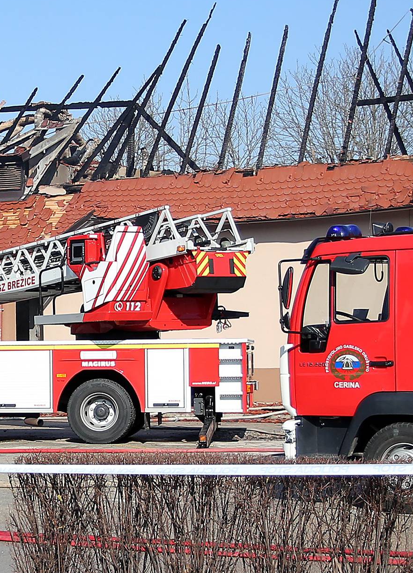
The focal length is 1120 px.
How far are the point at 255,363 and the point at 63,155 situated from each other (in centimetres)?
982

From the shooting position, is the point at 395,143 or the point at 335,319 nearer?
the point at 335,319

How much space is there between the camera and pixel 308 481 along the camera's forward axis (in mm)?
6329

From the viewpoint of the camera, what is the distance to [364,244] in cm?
1134

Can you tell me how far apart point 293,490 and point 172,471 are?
71 centimetres

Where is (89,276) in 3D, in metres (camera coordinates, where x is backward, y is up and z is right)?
(-17.51, 0.16, -1.84)

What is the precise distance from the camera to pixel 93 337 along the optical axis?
58.4ft

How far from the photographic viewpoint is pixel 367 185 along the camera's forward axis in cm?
2298

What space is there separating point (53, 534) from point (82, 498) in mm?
288

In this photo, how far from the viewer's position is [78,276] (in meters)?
18.0

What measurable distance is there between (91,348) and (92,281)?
1126mm

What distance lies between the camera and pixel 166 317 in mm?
17707

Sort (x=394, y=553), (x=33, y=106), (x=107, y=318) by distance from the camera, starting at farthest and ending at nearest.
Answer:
(x=33, y=106), (x=107, y=318), (x=394, y=553)

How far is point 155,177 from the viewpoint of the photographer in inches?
994

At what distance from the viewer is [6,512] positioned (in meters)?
11.3

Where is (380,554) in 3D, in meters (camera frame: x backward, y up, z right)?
(-6.17, -1.47, 0.95)

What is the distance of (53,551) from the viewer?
6.79m

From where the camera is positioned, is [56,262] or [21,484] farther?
[56,262]

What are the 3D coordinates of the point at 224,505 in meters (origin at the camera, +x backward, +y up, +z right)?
(-6.41, -1.25, 0.10)

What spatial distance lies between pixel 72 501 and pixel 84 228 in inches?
519

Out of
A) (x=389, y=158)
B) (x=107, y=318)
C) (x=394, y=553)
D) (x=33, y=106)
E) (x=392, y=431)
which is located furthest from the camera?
(x=33, y=106)

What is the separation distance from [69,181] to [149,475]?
78.5ft

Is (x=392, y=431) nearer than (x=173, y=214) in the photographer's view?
Yes
